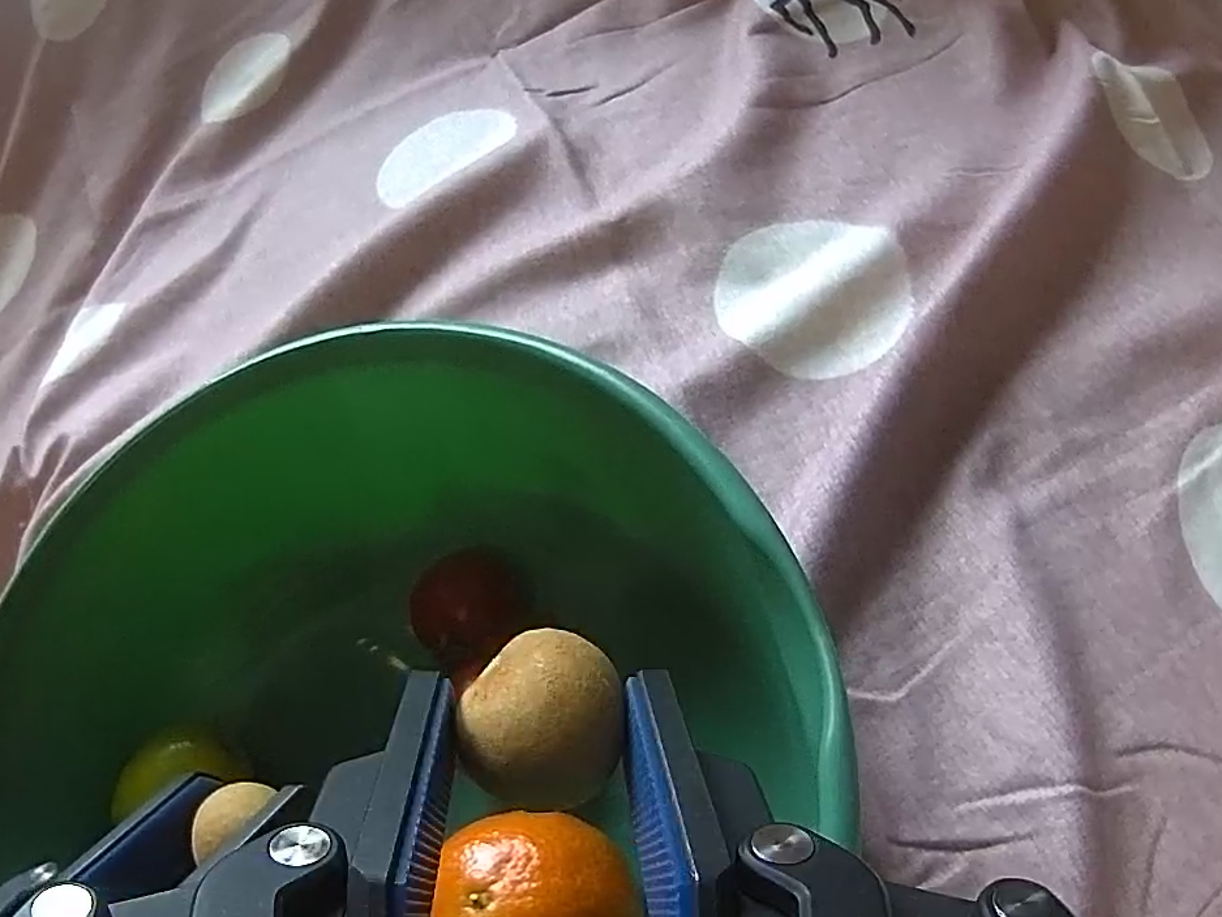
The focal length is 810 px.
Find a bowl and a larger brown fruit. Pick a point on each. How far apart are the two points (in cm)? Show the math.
Bowl: pixel (335, 429), depth ~ 18.9 cm
Larger brown fruit: pixel (531, 728), depth ~ 10.9 cm
Offset across the image ~ 6.8 cm
Depth offset = 18.9 - 10.9 = 8.0 cm
Straight-line distance = sqrt(offset across the image**2 + depth offset**2) = sqrt(6.8**2 + 8.0**2) = 10.5 cm
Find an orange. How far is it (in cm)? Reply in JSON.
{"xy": [531, 916], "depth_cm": 12.9}
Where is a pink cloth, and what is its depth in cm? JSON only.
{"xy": [937, 247], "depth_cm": 23.0}
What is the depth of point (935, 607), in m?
0.177
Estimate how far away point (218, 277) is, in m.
0.343
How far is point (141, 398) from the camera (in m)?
0.296
